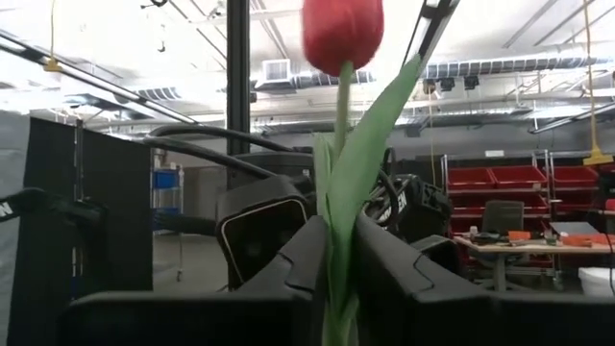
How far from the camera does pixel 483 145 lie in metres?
4.356

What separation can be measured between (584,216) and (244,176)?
460.7 centimetres

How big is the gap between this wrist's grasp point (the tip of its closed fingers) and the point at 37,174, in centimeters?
236.0

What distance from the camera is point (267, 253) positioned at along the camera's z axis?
162 millimetres

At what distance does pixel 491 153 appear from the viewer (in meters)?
4.288

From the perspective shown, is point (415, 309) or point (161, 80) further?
point (161, 80)

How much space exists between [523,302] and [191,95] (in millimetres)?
4595

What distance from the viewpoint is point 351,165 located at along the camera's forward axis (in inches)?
3.96

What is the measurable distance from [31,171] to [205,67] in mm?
2438

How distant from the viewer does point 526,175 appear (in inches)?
153.87

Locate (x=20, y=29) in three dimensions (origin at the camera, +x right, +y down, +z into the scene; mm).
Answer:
(-2962, -1490, 3165)

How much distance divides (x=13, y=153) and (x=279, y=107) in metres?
3.308

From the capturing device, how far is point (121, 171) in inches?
99.42

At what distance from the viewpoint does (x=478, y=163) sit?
13.609 ft

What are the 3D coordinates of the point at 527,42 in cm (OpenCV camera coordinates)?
(256.9, -155.4, 362.2)

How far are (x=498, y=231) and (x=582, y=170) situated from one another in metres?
1.717

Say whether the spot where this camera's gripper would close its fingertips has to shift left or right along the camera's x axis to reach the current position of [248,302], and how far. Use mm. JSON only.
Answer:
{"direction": "left", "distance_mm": 17}

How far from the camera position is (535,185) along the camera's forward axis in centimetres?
380.3

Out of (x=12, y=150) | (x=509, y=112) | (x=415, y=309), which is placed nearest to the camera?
(x=415, y=309)

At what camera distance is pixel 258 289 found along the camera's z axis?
0.058m

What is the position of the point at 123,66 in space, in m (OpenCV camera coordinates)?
(-2.286, -1.326, 3.787)

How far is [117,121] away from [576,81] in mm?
6383

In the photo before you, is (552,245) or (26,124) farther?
(552,245)

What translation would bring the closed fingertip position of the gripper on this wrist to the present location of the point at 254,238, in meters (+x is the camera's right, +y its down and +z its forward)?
(-0.039, 0.014, 0.049)

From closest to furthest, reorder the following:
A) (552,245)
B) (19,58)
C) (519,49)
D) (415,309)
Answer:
(415,309) → (552,245) → (19,58) → (519,49)

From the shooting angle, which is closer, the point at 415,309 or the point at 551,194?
the point at 415,309

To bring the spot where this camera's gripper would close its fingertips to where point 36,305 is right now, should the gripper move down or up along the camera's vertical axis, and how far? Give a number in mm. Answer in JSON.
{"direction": "down", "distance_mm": 740}
